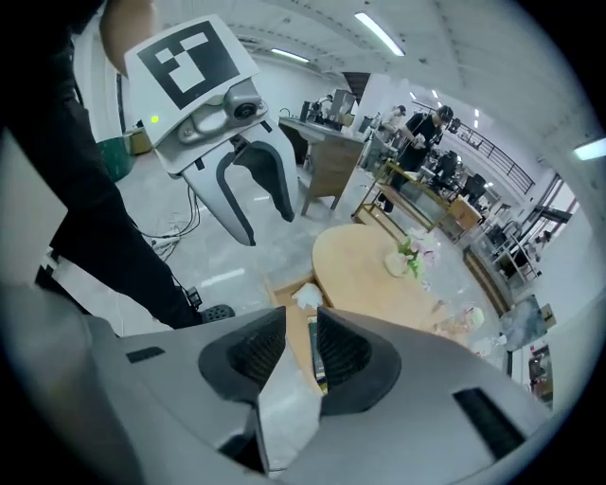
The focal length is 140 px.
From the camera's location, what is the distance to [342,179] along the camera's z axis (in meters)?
1.269

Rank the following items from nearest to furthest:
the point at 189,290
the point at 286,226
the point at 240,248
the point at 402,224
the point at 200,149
the point at 200,149, the point at 189,290, the point at 240,248, the point at 286,226, the point at 402,224

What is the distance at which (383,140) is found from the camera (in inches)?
111.26

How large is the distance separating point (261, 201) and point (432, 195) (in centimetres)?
153.5

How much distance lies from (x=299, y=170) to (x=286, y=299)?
152.9 cm

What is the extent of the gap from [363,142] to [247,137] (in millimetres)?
1298

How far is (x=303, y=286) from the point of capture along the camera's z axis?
19.87 inches

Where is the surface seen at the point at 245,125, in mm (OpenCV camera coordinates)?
(-50, -99, 102)

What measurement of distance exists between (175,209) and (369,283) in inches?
60.13

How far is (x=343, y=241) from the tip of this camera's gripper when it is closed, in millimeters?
510

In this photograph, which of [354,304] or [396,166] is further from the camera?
[396,166]

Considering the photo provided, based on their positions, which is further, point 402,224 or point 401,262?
point 402,224

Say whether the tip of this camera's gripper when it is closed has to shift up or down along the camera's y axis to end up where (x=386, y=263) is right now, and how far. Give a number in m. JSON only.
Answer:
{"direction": "down", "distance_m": 0.053}

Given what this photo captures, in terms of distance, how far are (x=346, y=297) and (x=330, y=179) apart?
41.89 inches

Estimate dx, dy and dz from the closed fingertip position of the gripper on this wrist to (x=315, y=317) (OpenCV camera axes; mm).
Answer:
(50, 215, 339)

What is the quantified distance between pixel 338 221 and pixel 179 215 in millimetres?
1492

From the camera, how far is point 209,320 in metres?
0.559

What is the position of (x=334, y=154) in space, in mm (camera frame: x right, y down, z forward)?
(246, -648, 1006)

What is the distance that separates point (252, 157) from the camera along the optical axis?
0.491ft

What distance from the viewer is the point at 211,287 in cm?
73.5

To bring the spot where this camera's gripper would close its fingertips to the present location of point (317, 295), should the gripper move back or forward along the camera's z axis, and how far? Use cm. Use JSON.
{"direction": "forward", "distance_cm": 38.4}

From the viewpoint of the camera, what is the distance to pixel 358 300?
0.417 meters

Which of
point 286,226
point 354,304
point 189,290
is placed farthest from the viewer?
point 286,226

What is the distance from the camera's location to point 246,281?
819 mm

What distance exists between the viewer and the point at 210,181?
10.4 cm

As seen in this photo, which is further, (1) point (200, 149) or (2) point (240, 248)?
(2) point (240, 248)

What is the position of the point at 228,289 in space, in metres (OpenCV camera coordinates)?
(-0.435, 0.299, 0.758)
